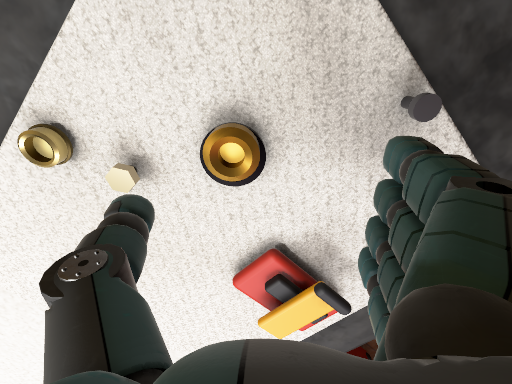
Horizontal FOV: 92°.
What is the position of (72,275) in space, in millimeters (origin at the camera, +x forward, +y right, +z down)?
(99, -73, 33)

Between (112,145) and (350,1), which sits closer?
(350,1)

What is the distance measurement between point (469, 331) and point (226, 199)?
1.057ft

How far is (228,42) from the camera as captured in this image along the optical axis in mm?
260

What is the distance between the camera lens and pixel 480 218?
64mm

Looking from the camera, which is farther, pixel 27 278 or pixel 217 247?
pixel 27 278

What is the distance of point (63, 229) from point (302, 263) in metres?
0.379

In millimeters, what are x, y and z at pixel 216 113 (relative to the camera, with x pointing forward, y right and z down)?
(295, -47, -94)

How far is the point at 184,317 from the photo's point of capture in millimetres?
480

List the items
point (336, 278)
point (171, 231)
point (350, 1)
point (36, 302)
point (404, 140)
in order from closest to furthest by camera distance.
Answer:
point (404, 140) < point (350, 1) < point (171, 231) < point (336, 278) < point (36, 302)

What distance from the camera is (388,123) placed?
29.9cm

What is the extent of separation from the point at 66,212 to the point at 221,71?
0.306m

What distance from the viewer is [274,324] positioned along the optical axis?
0.379 m

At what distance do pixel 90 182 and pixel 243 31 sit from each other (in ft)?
0.910

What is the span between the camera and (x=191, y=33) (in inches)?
10.10

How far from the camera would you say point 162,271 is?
0.421 metres

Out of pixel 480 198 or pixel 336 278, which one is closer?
pixel 480 198

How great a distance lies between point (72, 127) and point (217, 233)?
0.764 ft

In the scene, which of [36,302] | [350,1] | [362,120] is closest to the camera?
[350,1]

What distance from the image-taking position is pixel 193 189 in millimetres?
345

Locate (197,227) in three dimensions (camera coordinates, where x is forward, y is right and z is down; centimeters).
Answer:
(37.6, -8.9, 5.4)

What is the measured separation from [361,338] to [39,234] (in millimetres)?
634

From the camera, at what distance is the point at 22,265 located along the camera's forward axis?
417 mm
